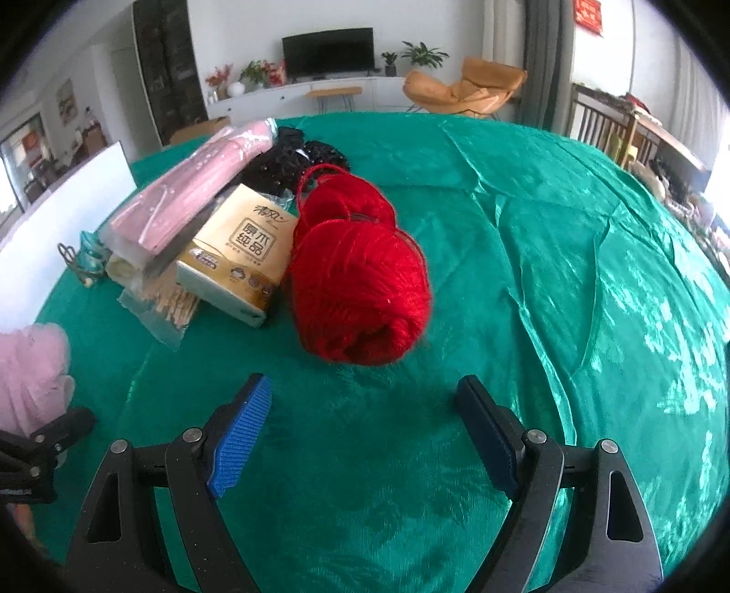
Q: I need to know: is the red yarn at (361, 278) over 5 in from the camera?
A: no
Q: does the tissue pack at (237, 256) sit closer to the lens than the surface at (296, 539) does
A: no
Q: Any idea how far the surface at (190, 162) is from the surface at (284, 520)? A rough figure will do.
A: approx. 26 cm
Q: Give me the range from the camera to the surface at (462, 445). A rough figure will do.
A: approx. 10 cm
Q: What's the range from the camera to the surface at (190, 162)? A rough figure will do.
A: approx. 19 cm
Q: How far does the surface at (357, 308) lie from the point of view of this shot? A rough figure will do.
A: approx. 10 cm
